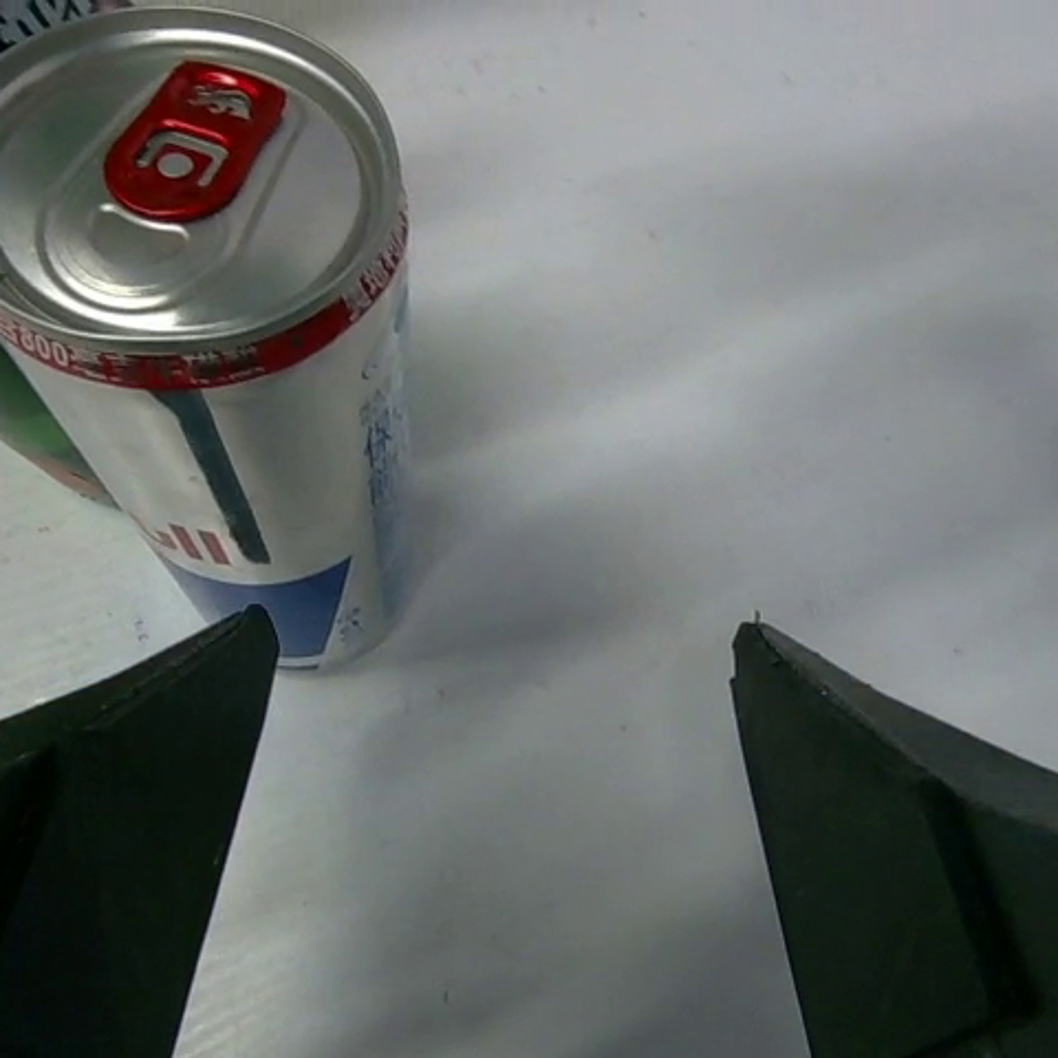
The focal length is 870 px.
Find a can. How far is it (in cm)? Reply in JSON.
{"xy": [168, 197], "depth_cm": 9.8}
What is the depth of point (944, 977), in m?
0.073
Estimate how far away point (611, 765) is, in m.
0.210
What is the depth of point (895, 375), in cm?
26.8
